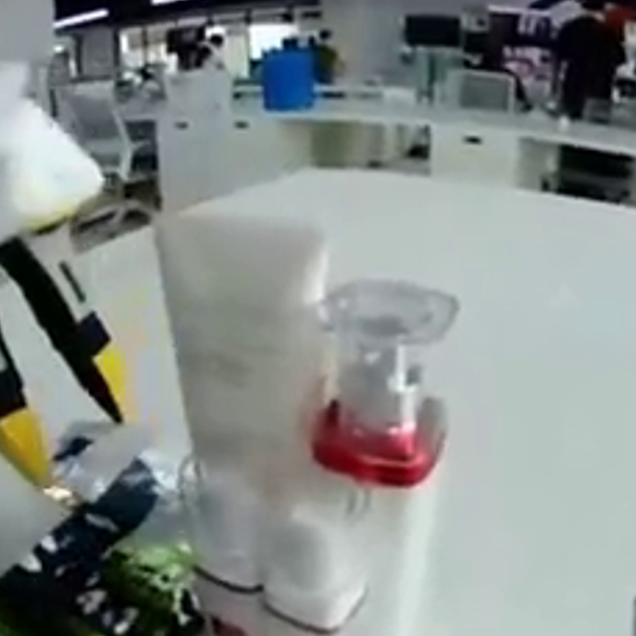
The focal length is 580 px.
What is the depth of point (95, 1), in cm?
482.3
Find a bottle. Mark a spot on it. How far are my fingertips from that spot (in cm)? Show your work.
Where the fingertips would meet: pixel (351, 590), depth ~ 12.8 cm
Bottle: pixel (379, 426), depth ~ 16.7 cm
Ahead = object depth - fingertip depth = 16.7 - 12.8 = 3.9 cm
Right of the fingertips ~ 1.1 cm
Down from the fingertips ~ -3.4 cm
Distance = sqrt(ahead**2 + right**2 + down**2) = sqrt(3.9**2 + 1.1**2 + (-3.4)**2) = 5.3 cm
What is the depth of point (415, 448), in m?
0.165
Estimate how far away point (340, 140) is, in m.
3.087
